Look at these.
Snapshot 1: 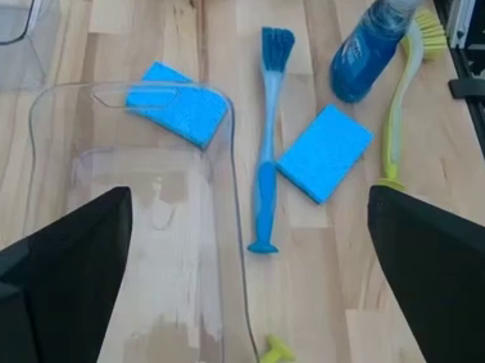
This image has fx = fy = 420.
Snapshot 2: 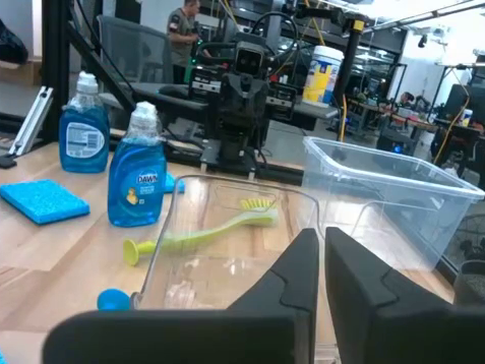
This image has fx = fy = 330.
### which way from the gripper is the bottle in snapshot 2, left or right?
left

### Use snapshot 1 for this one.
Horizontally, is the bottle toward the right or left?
right

